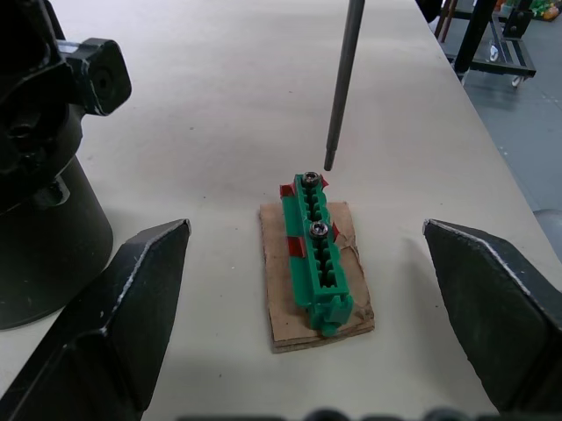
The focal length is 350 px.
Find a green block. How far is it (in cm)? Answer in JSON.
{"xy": [320, 288], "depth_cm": 8.4}
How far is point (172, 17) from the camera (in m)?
0.263
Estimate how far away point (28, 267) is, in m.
0.081
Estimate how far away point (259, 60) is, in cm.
21.0
